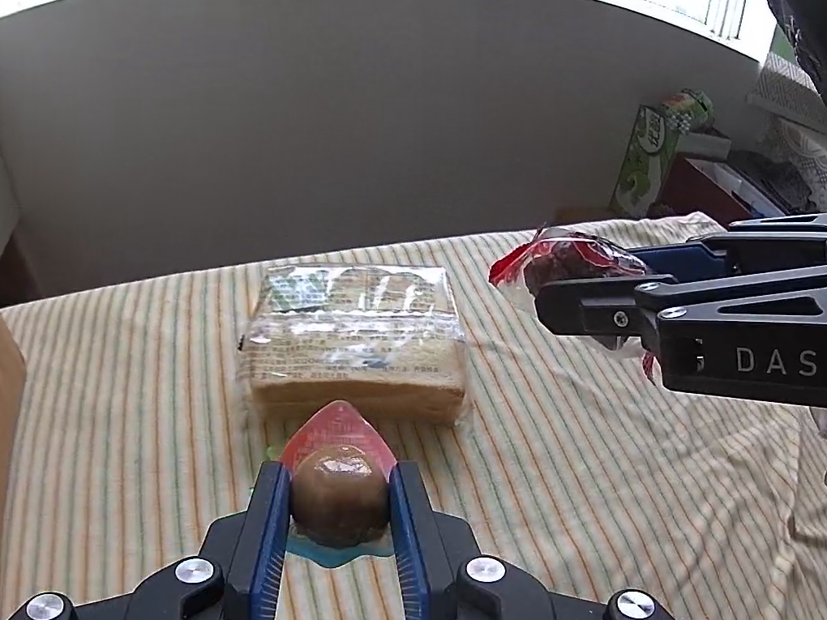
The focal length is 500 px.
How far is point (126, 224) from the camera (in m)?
0.714
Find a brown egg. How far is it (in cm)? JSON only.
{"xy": [339, 494], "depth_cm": 10.6}
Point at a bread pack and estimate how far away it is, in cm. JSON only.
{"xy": [359, 344], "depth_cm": 24.0}
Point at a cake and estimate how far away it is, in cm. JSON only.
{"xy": [572, 267], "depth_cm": 15.5}
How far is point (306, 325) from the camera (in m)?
0.249
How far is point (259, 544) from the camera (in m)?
0.083
